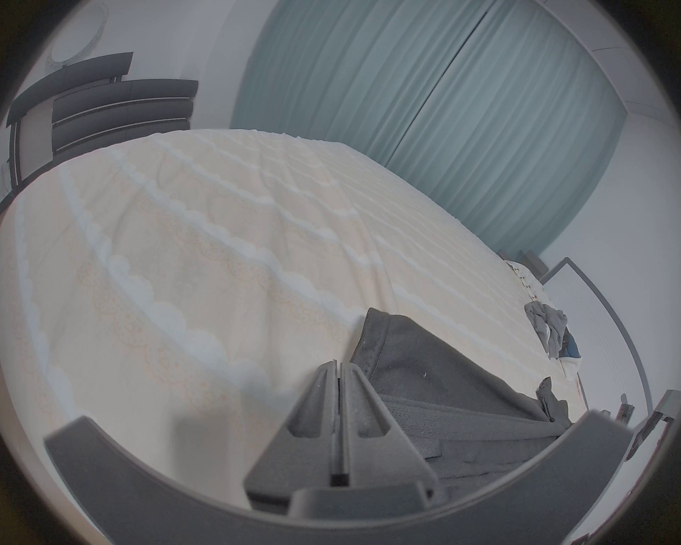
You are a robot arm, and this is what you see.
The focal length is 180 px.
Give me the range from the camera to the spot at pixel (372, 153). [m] 1.281 meters
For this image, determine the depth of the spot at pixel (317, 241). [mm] 187 millimeters
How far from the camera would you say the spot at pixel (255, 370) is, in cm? 8.6 centimeters
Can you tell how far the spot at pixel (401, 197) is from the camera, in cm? 57.5 centimeters
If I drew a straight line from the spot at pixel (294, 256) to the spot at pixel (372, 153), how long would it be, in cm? 148.4 centimeters
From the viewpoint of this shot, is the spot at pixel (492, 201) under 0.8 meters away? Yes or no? no
